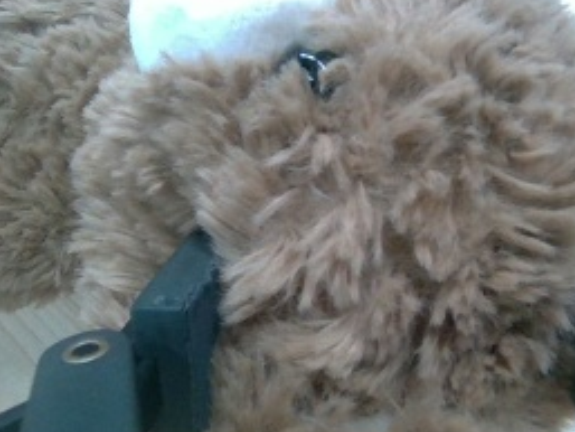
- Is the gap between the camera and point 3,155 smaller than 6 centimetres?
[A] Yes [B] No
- [B] No
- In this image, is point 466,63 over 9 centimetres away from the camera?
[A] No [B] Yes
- [A] No
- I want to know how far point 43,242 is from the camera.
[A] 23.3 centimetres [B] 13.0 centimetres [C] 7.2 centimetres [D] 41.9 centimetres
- [B] 13.0 centimetres
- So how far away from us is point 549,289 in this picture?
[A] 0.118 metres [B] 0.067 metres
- [B] 0.067 metres
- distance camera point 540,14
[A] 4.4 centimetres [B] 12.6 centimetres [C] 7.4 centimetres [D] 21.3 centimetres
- [C] 7.4 centimetres
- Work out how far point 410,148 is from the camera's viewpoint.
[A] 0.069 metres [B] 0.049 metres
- [A] 0.069 metres
